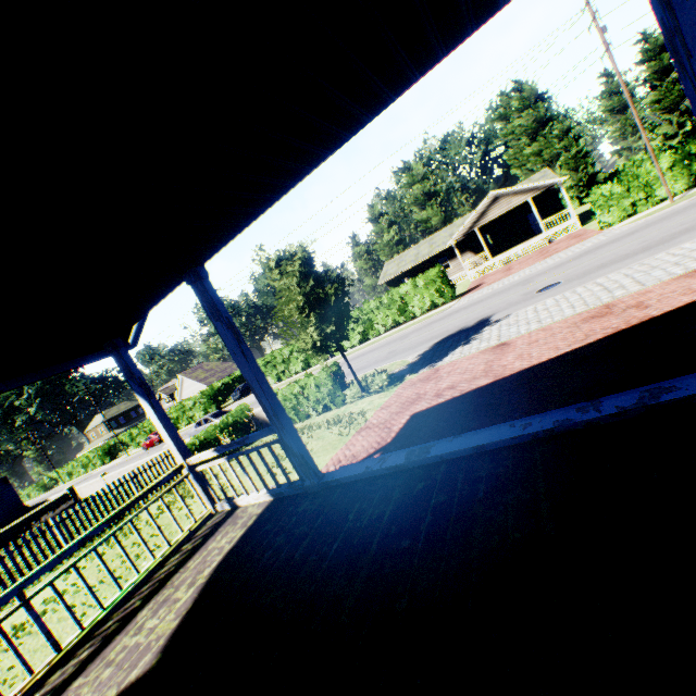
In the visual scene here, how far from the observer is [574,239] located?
26.0 meters

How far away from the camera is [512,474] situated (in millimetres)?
3182

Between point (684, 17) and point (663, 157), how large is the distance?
2615 cm

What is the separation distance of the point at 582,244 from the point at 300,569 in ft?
84.0

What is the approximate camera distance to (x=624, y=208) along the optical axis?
22.1m

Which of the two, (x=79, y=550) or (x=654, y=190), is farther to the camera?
(x=654, y=190)

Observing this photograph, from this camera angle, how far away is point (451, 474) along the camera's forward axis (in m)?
3.66

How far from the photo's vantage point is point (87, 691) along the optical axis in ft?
11.1

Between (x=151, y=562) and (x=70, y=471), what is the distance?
3258 inches

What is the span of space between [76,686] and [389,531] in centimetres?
360

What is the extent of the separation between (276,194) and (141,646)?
195 inches

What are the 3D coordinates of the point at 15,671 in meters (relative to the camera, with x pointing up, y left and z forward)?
(-5.18, 5.31, 5.57)

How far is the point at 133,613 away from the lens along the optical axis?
4.34 m

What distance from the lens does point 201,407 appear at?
1769 inches

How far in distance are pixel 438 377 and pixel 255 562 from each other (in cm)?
854

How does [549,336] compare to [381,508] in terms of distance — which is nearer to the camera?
[381,508]

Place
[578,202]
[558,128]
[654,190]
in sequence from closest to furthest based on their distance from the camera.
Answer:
[654,190]
[558,128]
[578,202]

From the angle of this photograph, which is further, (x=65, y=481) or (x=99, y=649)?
(x=65, y=481)

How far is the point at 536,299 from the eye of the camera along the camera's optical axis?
1501 centimetres

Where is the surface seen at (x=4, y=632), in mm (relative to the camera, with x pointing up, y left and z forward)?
(-3170, 3824, 3879)

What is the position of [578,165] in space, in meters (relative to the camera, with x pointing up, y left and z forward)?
(28.10, -35.48, 53.69)

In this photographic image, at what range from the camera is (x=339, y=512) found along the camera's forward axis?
13.4 feet

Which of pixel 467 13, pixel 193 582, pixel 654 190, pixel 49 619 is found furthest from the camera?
pixel 654 190
